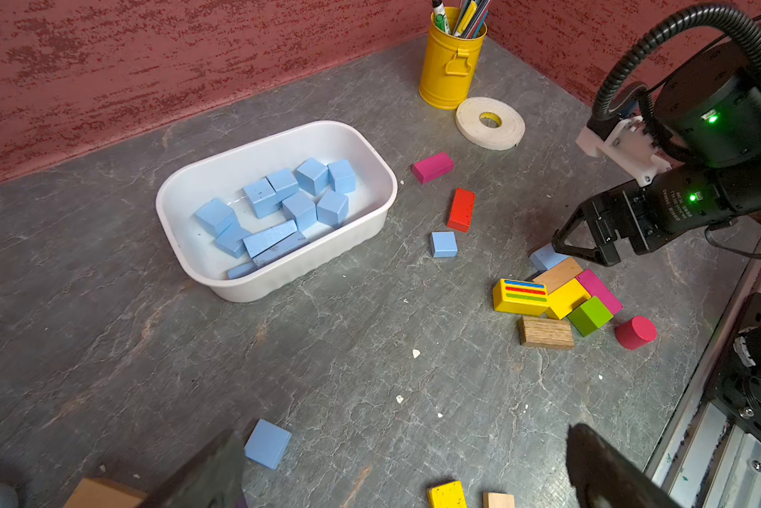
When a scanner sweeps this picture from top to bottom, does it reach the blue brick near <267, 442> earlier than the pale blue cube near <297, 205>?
no
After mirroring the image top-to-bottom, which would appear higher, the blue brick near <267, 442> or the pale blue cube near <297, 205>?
the blue brick
